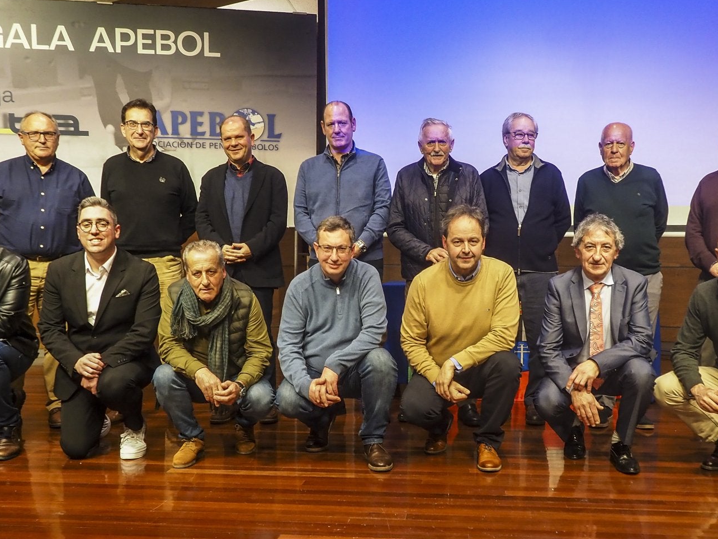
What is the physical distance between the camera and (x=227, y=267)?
371cm

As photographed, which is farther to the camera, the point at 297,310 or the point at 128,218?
the point at 128,218

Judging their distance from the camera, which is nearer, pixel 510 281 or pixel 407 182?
pixel 510 281

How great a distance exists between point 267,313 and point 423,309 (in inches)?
41.6

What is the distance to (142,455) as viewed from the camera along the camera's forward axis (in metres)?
3.14

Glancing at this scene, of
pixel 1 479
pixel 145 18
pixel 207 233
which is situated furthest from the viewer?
pixel 145 18

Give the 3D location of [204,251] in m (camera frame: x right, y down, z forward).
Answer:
(-0.65, -0.08, 3.03)

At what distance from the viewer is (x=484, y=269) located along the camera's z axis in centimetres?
309

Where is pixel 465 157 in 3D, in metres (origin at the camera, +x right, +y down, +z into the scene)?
(0.71, -0.74, 4.76)

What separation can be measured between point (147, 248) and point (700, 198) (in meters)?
2.90

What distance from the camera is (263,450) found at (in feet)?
10.5

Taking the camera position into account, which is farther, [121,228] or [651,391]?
[121,228]

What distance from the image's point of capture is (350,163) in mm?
3805

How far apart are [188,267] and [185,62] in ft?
7.16

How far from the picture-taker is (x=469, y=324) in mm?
3046

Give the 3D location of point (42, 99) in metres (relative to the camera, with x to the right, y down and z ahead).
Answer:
(-2.03, -1.09, 4.62)

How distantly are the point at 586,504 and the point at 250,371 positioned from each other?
1443 mm

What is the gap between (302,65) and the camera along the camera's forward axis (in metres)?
4.73

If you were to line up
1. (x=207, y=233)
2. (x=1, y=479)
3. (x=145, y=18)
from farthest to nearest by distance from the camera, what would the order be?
(x=145, y=18) > (x=207, y=233) > (x=1, y=479)

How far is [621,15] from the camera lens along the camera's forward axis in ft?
15.3

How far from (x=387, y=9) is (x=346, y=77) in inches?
20.1

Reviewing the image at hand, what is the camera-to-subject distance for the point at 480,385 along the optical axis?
3.04m

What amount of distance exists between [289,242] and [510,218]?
2.13 m
